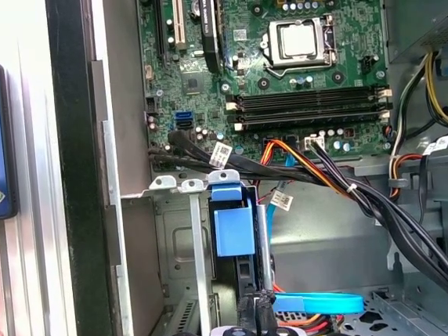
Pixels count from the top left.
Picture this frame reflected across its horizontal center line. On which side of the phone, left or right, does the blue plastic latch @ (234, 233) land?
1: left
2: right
2
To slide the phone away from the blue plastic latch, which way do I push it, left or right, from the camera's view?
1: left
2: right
1
